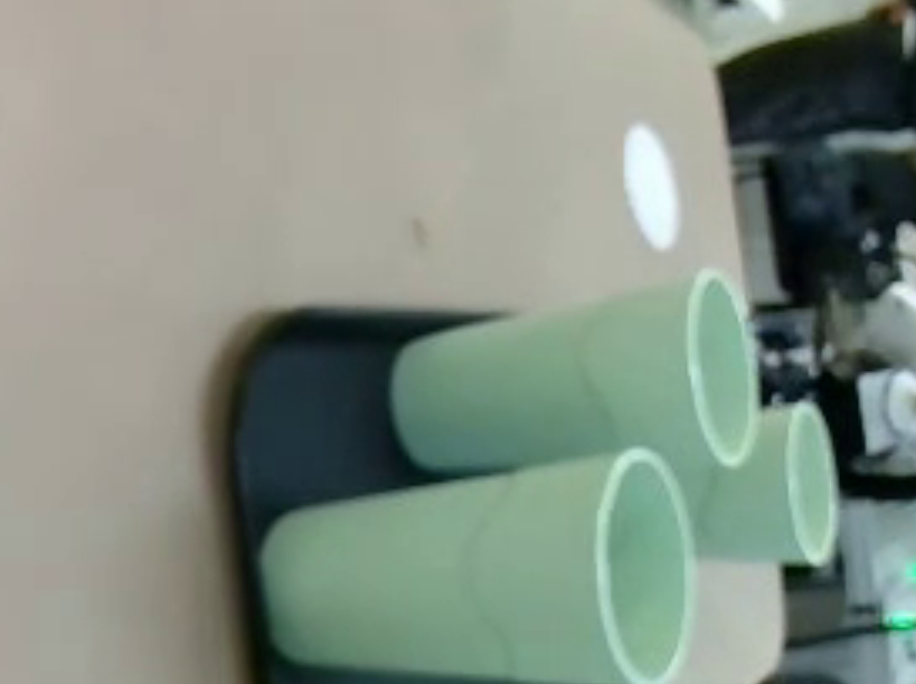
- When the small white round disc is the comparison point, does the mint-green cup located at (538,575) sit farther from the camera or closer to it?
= closer
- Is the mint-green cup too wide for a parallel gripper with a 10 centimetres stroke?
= No.
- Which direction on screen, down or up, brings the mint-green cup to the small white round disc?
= up
